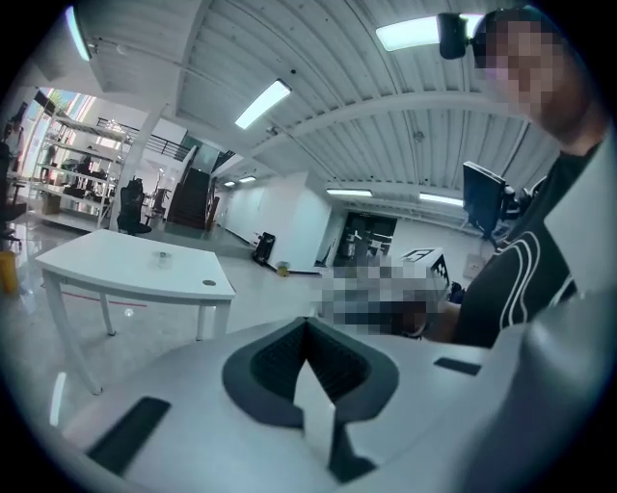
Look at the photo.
Q: distance from camera to the spot at pixel (249, 145)? Measure in meters.
A: 3.03 m
Q: What's the depth to the spot at pixel (355, 200)? Measure in meters.
A: 4.35 m
Q: Is the spot at pixel (291, 236) more in the foreground than the spot at pixel (381, 238)?
A: Yes
Q: The spot at pixel (259, 271) is how far from the camera? Measure in meters.
A: 3.46 m
Q: Identify whichever of the spot at pixel (203, 220) and the spot at pixel (216, 326) lies farther from the camera.
A: The spot at pixel (203, 220)
